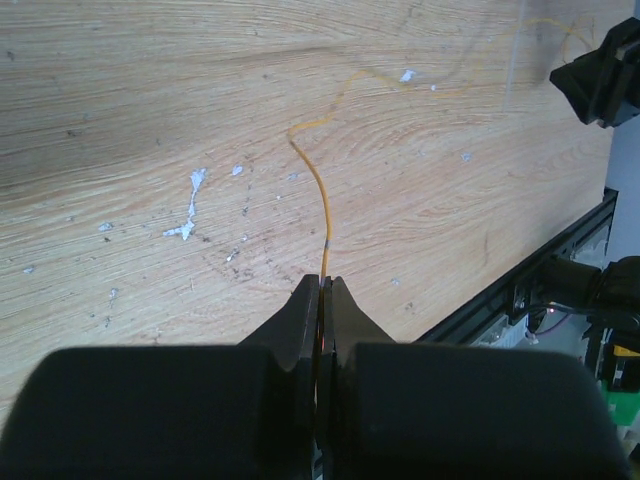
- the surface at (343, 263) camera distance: 0.301 metres
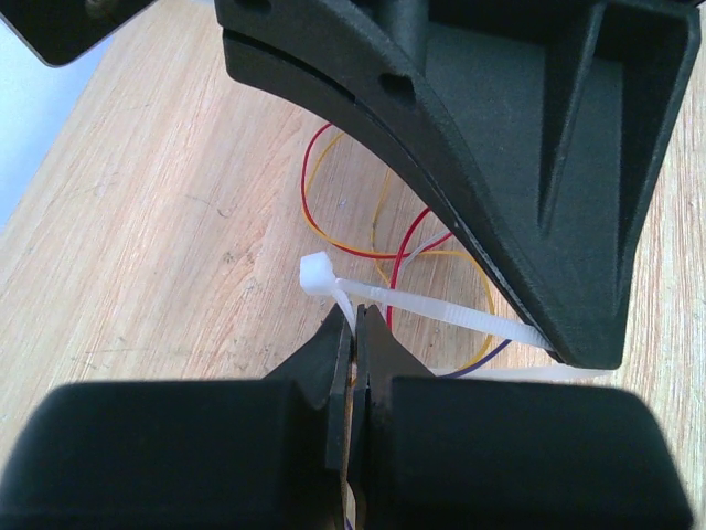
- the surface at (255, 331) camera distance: 0.267 metres
